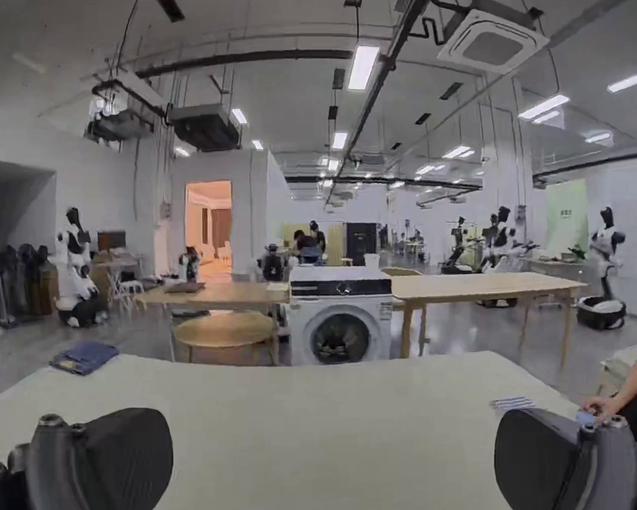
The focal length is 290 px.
Okay, how far behind the surface at (352,338) does the surface at (291,167) sit? Answer: In this image, the surface at (291,167) is behind the surface at (352,338) by roughly 21.7 feet.
From this vantage point, how far off is the surface at (362,350)? Answer: The surface at (362,350) appears at a camera distance of 5.4 feet.
Need depth of the surface at (316,211) from the camera. Answer: Looking through the camera, the surface at (316,211) is about 26.8 feet away.
dist the surface at (362,350) to the surface at (242,57)? Answer: The actual distance between the surface at (362,350) and the surface at (242,57) is close to 13.5 feet.
